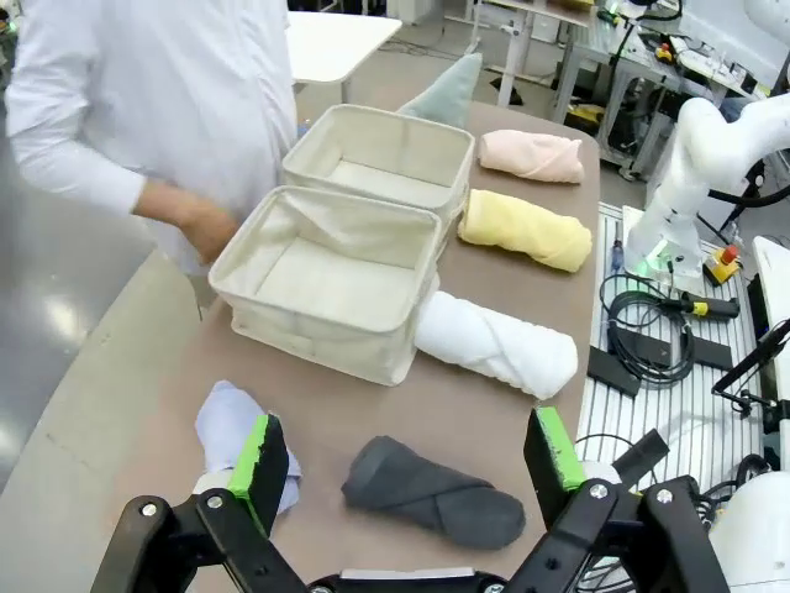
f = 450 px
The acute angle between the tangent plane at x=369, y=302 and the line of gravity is 89°.
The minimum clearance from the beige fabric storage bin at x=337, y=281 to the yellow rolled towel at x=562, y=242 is 3.3 inches.
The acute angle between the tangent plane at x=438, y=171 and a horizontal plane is 85°.
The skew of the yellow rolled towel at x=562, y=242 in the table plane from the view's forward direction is 72°.
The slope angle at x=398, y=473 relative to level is 2°.
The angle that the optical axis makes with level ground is 55°.
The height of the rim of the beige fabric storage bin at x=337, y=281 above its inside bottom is 4.9 inches.
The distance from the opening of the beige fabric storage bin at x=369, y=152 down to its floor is 5.1 inches.
